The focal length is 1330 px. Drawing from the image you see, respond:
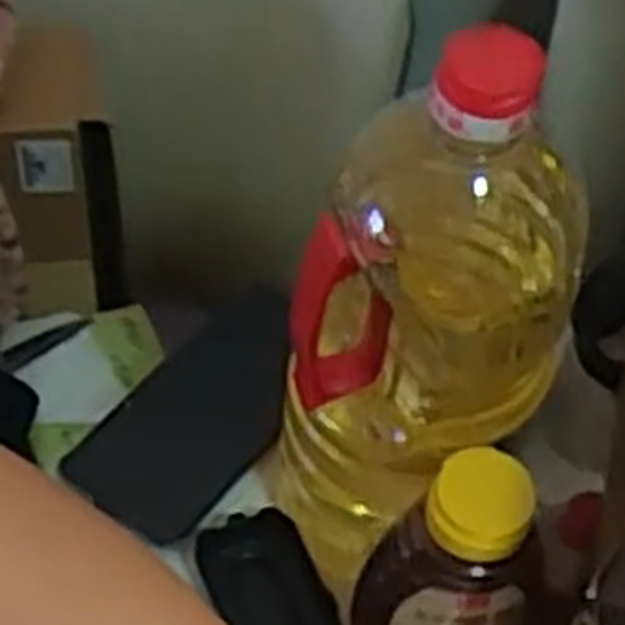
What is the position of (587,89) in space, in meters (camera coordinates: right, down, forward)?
(0.181, -0.146, 0.926)

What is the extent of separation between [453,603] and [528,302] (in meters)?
0.12

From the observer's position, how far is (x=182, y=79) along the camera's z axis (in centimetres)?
84.8

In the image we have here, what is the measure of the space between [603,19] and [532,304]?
0.41 metres

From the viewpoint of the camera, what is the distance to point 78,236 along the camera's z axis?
2.640ft

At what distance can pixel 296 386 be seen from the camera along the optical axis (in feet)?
1.87

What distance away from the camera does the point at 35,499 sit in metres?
0.37

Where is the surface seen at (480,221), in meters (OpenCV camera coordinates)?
(0.063, -0.034, 0.519)

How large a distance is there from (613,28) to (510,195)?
417 mm

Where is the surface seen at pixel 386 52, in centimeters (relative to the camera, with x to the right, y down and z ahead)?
(4.3, -15.2, 81.4)

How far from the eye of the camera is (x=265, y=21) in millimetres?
816

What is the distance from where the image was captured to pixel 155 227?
0.89 meters

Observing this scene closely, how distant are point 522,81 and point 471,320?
0.12 metres

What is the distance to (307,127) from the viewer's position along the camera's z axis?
845mm

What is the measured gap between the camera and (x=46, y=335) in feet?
2.63

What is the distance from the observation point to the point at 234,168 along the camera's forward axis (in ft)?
2.85

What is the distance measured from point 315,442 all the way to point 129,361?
0.850ft
